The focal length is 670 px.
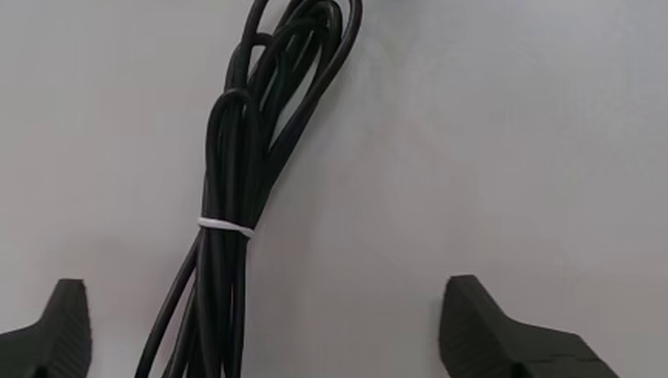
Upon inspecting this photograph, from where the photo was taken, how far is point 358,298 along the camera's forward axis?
16.3 centimetres

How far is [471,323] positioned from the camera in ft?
0.47

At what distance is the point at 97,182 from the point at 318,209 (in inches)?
2.29

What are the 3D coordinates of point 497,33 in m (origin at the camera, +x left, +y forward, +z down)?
(-0.037, 0.171, -0.036)

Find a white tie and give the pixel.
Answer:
(226, 224)

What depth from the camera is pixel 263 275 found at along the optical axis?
0.542ft

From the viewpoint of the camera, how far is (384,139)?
16.8 cm

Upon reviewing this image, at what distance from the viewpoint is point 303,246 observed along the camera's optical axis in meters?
0.17

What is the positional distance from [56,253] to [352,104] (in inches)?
3.36

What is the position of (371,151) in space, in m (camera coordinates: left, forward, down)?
(-0.008, 0.168, -0.009)

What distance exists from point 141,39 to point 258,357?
0.288 feet

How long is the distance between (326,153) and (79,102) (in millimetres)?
67

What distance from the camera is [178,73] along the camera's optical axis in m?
0.17

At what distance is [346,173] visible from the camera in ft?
0.55

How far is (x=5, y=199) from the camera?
171 millimetres

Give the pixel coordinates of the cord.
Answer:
(227,275)
